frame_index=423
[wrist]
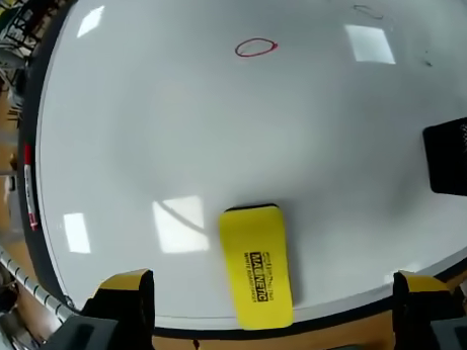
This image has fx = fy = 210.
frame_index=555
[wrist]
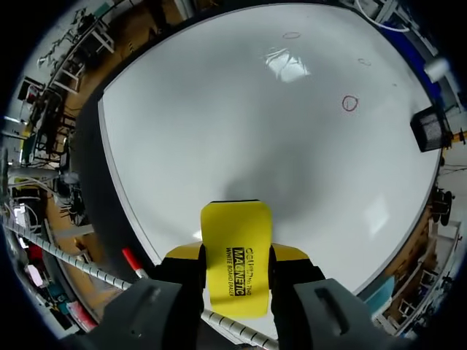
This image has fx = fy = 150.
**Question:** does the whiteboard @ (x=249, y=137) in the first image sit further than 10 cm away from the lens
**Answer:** Yes

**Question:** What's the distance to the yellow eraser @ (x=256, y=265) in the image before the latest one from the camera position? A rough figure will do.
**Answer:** 15 cm

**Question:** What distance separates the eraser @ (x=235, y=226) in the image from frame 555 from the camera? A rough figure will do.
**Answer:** 9 cm

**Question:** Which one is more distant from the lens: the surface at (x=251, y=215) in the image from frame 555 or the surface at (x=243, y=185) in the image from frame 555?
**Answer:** The surface at (x=243, y=185) in the image from frame 555

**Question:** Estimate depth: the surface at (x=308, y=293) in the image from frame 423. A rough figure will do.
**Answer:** 17 cm

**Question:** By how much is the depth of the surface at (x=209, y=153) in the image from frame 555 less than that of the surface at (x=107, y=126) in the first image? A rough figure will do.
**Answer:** 4 cm

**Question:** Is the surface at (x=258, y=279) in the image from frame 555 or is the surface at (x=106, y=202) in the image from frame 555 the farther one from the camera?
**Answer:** The surface at (x=106, y=202) in the image from frame 555

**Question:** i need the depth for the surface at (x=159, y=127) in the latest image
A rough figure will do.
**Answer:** 18 cm

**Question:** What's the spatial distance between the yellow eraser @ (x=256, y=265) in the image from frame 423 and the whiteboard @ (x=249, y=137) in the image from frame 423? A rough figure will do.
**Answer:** 10 cm

